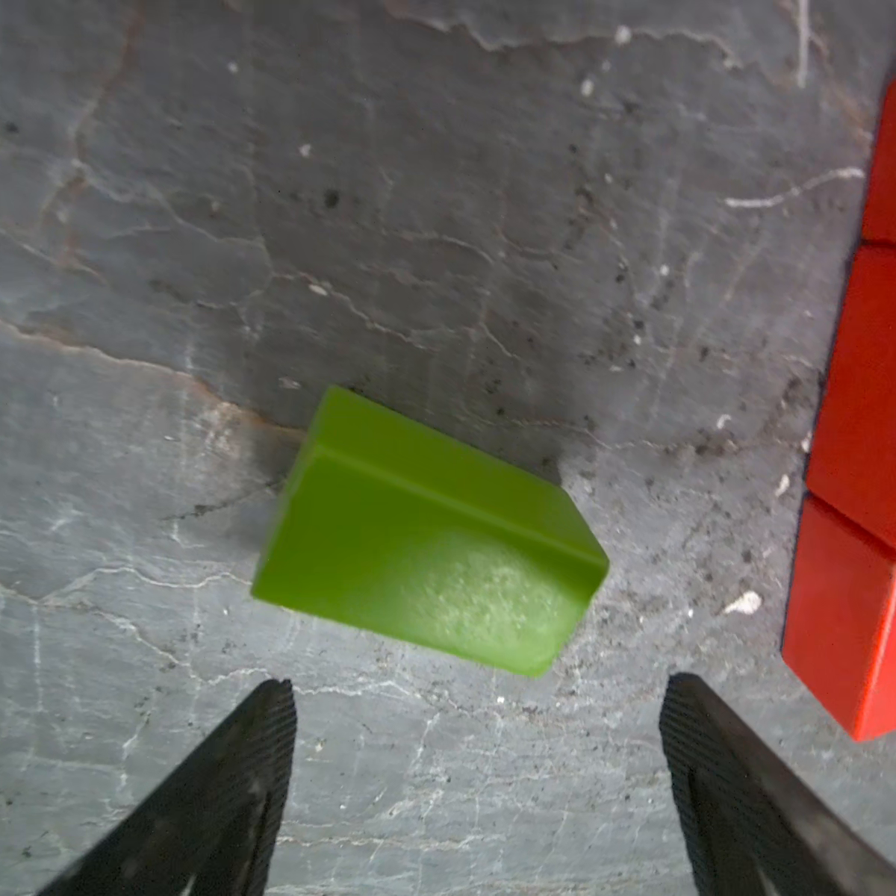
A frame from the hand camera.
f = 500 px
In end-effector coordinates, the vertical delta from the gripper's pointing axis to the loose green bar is 1.4 inches up.
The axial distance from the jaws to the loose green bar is 0.3 inches.
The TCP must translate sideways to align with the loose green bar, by 0.3 inches left.
